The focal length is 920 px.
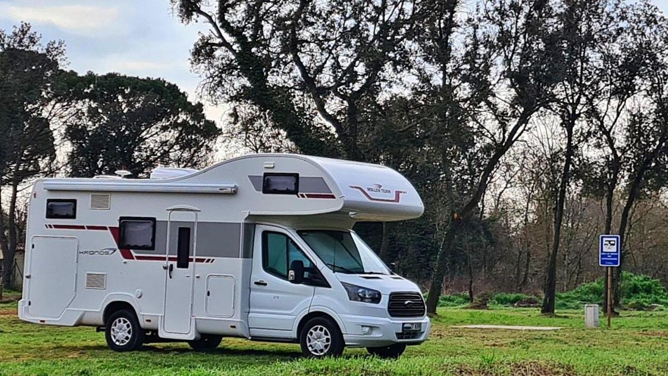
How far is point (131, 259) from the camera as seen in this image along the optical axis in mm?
13258

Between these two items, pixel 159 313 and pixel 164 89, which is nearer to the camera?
pixel 159 313

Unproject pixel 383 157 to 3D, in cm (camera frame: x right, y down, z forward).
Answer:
(138, -84, 2586)

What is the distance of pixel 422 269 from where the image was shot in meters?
37.2

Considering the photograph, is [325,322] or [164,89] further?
[164,89]

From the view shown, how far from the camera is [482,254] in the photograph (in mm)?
42656

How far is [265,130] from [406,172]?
4.30m

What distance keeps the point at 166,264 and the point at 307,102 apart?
527 inches

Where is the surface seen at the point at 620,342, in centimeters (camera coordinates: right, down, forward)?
(528, 285, 1703)

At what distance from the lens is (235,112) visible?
26.5m

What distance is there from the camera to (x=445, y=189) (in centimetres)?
2830

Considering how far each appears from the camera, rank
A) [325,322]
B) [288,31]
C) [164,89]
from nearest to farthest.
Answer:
[325,322] → [288,31] → [164,89]

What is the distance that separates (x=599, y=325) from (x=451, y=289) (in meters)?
20.2

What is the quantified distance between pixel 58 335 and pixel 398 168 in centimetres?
1220

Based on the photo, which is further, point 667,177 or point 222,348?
point 667,177

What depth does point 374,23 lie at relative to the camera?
81.8ft

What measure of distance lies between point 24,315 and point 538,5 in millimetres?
16959

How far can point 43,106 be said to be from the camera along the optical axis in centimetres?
3491

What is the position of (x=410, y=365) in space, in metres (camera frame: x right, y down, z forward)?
(0.75, 1.75, 9.09)

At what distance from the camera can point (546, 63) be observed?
83.5 feet

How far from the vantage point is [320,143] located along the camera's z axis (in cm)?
2608

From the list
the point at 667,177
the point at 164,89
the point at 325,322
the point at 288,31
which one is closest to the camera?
the point at 325,322

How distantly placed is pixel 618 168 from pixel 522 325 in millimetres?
8685
